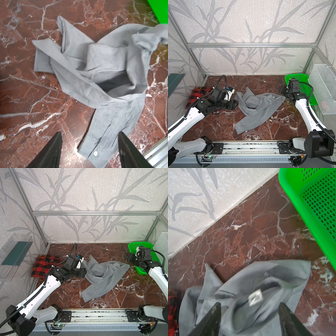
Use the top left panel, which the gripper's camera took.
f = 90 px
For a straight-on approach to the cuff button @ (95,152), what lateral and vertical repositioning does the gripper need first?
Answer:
0.7 inches right / 8.4 inches down
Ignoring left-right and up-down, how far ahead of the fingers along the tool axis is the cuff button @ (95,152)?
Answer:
Approx. 4.1 inches
